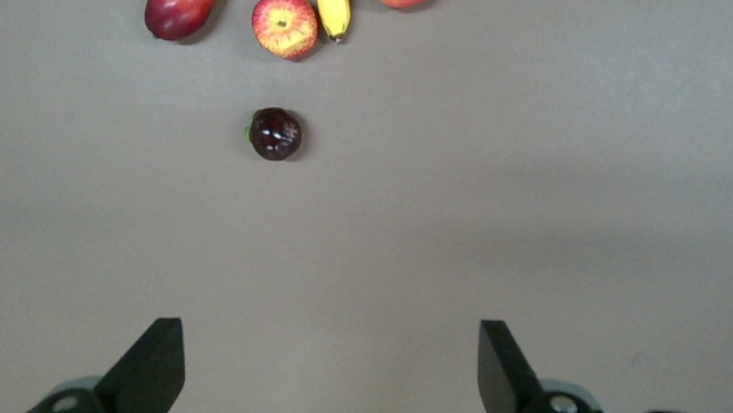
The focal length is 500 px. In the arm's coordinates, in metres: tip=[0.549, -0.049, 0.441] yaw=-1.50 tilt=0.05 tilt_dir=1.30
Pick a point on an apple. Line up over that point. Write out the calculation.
Apple: at (285, 20)
Going straight down, the gripper lands at: (372, 180)
Error right in the picture ≈ -0.088 m
Error up in the picture ≈ 0.182 m
Picture right, in the arm's axes = (cos(yaw), sin(yaw)) = (cos(-1.50), sin(-1.50)) = (0.071, -0.997)
Picture up, in the arm's axes = (-sin(yaw), cos(yaw)) = (0.997, 0.071)
Move = error right * picture right + error up * picture up = -0.088 * (0.071, -0.997) + 0.182 * (0.997, 0.071) = (0.175, 0.101) m
New position = tip + move = (0.549, -0.049) + (0.175, 0.101) = (0.724, 0.052) m
Length of the move = sqrt(0.175^2 + 0.101^2) = 0.202 m
Lined up before the move (within 0.02 m)? 0.202 >= 0.02, so no
